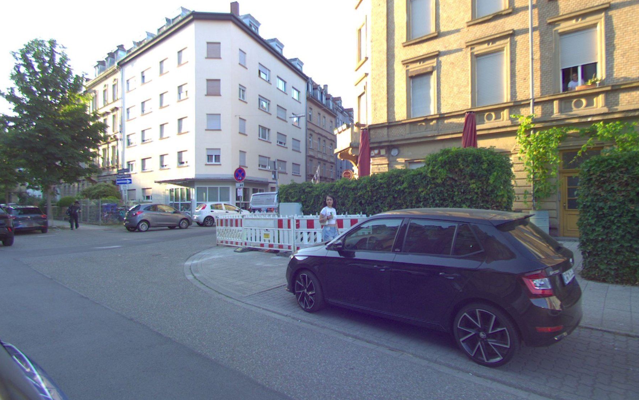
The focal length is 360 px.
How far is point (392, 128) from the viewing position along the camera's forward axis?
674 inches

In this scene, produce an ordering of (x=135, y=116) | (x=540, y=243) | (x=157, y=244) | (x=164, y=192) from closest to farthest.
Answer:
(x=540, y=243)
(x=157, y=244)
(x=164, y=192)
(x=135, y=116)

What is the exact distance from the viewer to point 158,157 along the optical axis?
109 ft

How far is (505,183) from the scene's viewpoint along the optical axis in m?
7.53

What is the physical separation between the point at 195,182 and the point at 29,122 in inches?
466

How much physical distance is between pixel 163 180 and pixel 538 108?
29619 mm

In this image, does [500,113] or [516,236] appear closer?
[516,236]

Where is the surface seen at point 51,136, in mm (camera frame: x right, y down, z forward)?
(-14528, -3337, 19325)

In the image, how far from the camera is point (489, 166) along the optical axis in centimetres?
764

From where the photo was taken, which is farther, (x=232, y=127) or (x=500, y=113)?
(x=232, y=127)

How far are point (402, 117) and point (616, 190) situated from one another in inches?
435

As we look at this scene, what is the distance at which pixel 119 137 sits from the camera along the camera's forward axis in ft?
128

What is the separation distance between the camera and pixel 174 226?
66.2 feet

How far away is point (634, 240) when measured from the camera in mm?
6139

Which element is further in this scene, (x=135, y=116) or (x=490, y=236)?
(x=135, y=116)

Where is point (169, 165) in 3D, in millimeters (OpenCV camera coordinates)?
(-13342, -2990, 31838)

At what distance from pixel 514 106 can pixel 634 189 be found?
8.49 meters

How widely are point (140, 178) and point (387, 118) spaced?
92.0ft

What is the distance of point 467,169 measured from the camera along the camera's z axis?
25.7 ft

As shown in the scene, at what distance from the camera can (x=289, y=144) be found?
3980 centimetres

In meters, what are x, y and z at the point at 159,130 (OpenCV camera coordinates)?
(-15.00, -6.34, 33.32)

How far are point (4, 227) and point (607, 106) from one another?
19996mm

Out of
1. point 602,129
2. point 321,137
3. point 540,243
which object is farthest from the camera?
point 321,137
